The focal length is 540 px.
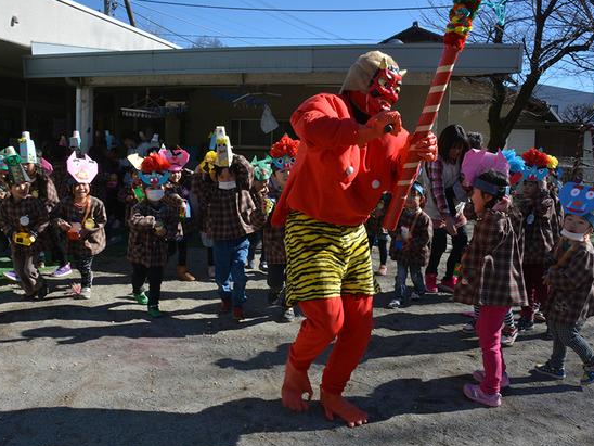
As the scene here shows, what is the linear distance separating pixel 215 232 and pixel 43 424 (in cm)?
222

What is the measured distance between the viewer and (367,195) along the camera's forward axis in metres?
3.04

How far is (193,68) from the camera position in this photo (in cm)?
899

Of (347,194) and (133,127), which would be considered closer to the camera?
(347,194)

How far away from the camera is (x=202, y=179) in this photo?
5560 millimetres

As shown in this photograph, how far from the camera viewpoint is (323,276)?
9.75 feet

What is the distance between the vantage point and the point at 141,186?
5096mm

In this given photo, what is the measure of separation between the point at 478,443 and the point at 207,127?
1259 cm

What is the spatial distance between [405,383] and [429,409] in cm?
38

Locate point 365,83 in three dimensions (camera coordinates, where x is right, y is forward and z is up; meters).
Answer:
(0.38, 2.99, 0.78)

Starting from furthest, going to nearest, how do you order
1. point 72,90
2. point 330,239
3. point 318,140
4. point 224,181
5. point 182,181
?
point 72,90, point 182,181, point 224,181, point 330,239, point 318,140

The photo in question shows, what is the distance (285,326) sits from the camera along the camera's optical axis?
4893 millimetres

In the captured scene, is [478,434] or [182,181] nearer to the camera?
[478,434]

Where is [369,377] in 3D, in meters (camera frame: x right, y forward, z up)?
(0.51, 3.83, -1.09)

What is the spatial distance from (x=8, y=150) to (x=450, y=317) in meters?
4.75

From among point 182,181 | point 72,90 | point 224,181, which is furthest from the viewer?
point 72,90

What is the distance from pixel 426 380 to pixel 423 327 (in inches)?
46.6

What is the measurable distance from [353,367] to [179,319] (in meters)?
2.30

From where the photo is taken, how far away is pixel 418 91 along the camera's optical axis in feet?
39.0

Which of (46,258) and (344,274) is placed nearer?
(344,274)

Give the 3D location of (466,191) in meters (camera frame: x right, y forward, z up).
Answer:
(1.59, 5.06, 0.30)

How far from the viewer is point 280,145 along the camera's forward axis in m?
5.32

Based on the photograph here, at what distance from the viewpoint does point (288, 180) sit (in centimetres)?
318
